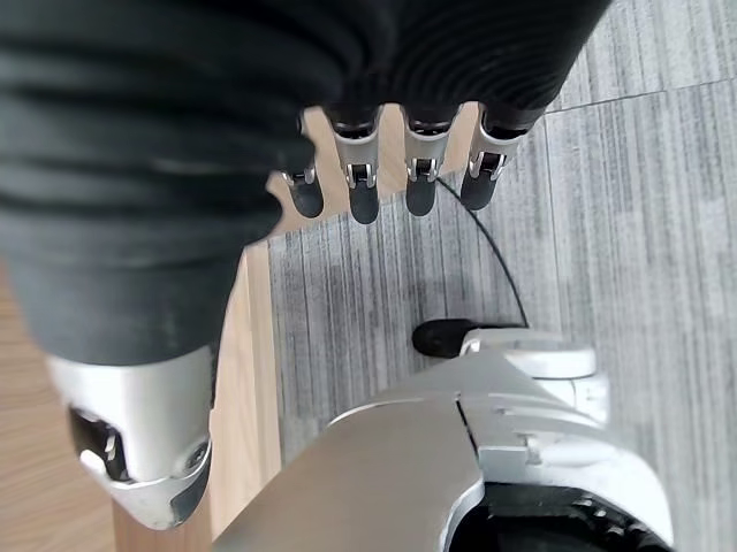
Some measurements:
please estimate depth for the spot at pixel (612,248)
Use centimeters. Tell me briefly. About 55.7 cm.
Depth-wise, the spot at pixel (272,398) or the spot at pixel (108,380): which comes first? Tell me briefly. That would be the spot at pixel (108,380).
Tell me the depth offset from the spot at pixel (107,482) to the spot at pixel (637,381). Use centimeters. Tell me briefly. Roughly 47.4 cm farther from the camera.
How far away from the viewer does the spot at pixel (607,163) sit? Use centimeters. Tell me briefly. Estimated at 55.6 cm.
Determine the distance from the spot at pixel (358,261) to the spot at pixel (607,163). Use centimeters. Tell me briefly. Just about 41.9 cm.
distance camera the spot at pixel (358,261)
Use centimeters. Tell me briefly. The camera is 66.6 cm from the spot at pixel (358,261).
